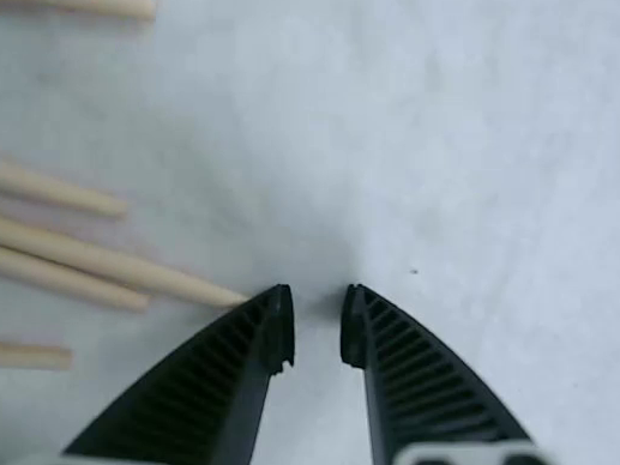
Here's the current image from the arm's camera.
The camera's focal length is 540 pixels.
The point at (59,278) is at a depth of 5.3 in.
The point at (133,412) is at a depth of 3.5 in.
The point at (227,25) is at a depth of 5.2 in.
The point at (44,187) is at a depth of 5.1 in.
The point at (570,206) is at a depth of 6.1 in.
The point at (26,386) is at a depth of 5.7 in.
